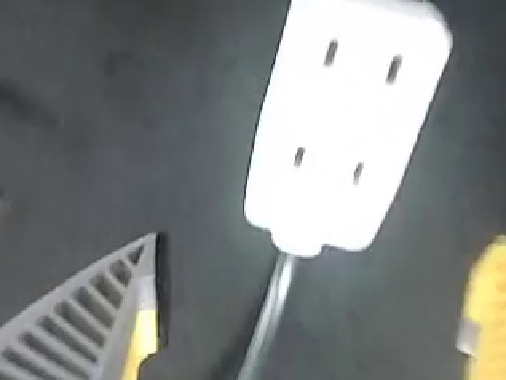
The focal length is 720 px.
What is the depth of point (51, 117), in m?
0.17
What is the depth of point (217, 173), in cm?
17.4
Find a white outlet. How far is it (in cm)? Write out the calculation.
Pixel: (363, 56)
Edges: (263, 101), (416, 142)
Apparent size = sqrt((416 - 263)**2 + (142 - 101)**2) = 158 px
Physical size ~ 3.2 cm
Distance from the camera = focal length * physical size / apparent size = 720 * 3.2 / 158 = 14.6 cm
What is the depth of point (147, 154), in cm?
17.5
